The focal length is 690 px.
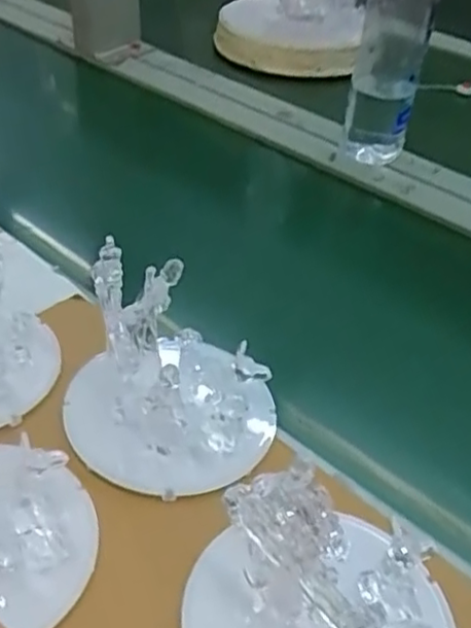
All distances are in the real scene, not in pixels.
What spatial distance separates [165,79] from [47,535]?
0.639 metres

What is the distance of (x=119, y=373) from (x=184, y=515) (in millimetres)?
105

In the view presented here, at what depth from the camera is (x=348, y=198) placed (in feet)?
2.429

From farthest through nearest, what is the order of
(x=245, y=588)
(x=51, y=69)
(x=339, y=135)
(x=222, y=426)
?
(x=51, y=69) → (x=339, y=135) → (x=222, y=426) → (x=245, y=588)

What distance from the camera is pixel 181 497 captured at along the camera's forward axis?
0.389m

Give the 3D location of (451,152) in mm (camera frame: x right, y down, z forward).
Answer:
(269, -199, 911)

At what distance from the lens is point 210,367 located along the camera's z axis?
46.0 cm

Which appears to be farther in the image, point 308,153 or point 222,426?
point 308,153

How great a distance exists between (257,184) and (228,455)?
0.489 metres

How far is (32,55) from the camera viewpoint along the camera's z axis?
109.6 centimetres

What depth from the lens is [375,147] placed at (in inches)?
28.86

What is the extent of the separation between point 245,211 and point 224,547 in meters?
0.573

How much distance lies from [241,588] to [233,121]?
56.0 centimetres

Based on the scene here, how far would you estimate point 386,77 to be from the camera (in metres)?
0.713

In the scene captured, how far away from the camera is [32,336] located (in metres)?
0.464

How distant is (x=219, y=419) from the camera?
0.419 metres

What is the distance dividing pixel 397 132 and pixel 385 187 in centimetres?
5.4

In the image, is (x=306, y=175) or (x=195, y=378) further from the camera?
(x=306, y=175)

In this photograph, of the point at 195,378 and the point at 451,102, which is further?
the point at 451,102

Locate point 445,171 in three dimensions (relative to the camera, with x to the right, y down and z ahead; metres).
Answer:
(0.209, -0.141, 0.726)

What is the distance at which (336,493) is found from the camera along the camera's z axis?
409mm

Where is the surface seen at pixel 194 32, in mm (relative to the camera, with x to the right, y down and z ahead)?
(-82, -544, 1401)

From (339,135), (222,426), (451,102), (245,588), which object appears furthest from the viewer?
(451,102)
